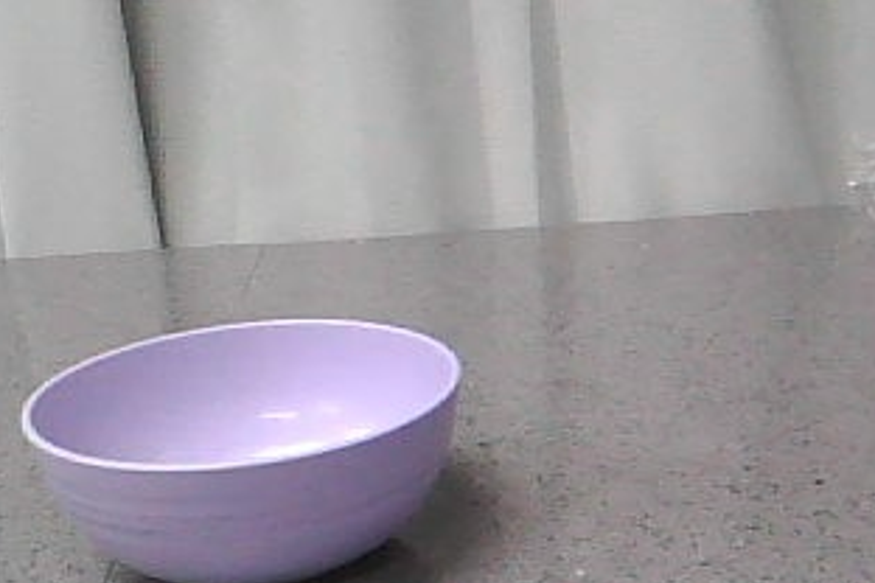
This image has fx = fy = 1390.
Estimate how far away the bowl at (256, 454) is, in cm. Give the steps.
True span ≈ 11.6 cm
Endpoints: (37, 454), (447, 454)
Apparent span = 447 − 37 = 410 px
Depth = focal length × true span / apparent span = 1390 × 11.6 / 410 = 39.3 cm
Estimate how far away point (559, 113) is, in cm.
87.0
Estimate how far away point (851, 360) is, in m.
0.600
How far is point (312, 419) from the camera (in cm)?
48.9
